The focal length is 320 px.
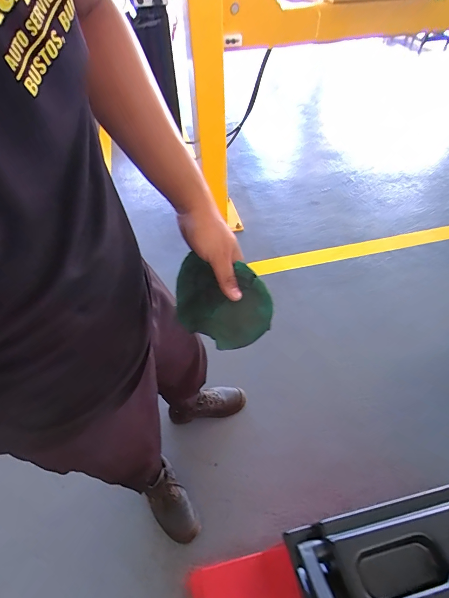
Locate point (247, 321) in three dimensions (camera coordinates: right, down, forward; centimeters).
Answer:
(3.2, 3.2, 44.1)

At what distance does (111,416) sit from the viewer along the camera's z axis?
0.481 metres

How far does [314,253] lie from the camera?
1846 mm

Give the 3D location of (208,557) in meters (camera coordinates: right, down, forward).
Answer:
(-0.047, 0.771, 0.955)

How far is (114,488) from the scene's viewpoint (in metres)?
1.062

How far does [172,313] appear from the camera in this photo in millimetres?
612

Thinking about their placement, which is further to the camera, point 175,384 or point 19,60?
point 175,384

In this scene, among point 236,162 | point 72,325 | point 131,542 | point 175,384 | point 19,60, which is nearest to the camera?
point 19,60

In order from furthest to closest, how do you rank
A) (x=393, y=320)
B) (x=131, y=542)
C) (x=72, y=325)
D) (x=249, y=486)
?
(x=393, y=320) → (x=249, y=486) → (x=131, y=542) → (x=72, y=325)

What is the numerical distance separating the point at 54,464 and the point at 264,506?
0.847m

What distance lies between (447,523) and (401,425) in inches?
43.77

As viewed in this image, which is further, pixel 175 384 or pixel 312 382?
pixel 312 382

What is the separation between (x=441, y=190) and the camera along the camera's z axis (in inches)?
85.02

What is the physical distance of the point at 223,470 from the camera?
113.7 centimetres

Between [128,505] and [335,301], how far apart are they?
124.9 centimetres

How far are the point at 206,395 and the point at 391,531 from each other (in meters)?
0.830

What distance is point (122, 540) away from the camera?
97.3 centimetres

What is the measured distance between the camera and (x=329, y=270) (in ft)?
5.517

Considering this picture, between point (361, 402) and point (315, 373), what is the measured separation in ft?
0.754

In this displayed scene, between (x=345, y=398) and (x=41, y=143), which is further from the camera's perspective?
(x=345, y=398)

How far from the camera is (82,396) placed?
1.326 feet

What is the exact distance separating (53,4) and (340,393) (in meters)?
1.524

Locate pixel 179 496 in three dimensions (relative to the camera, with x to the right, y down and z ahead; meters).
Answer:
(-0.143, 0.630, 1.019)
